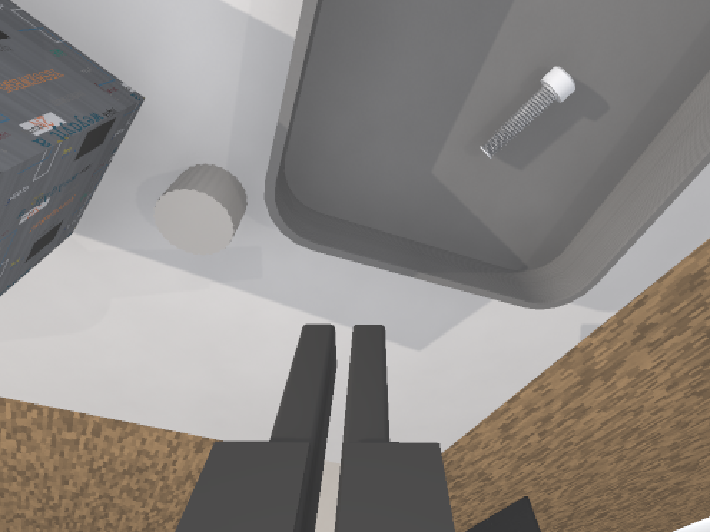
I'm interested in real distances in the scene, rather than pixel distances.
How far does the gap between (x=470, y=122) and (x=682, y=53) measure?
0.09m

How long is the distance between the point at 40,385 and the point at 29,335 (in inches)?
2.04

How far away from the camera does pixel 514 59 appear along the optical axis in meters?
0.14

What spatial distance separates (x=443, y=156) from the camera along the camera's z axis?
6.58 inches

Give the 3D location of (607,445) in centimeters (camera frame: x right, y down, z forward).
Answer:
(161.3, 114.3, 221.7)

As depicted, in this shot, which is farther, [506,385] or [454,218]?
[506,385]

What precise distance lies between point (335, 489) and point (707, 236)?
139.8cm

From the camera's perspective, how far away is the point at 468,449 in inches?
86.35

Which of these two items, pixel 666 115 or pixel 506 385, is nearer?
pixel 666 115

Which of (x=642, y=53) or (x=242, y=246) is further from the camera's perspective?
(x=242, y=246)

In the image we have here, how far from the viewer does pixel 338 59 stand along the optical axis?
14.4cm

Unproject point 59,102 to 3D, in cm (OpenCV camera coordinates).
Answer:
(-9.1, -5.1, 12.1)

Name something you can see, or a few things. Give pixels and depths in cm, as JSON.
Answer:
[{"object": "tray", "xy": [485, 47], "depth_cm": 14.2}, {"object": "bolt", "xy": [531, 107], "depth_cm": 14.7}, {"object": "cap", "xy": [201, 209], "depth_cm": 15.6}]

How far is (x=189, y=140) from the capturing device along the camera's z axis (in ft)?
0.55

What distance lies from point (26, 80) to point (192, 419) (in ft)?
0.82

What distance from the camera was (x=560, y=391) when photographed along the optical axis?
1855 millimetres

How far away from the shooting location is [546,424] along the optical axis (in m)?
2.04

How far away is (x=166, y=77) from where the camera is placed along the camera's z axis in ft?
0.50
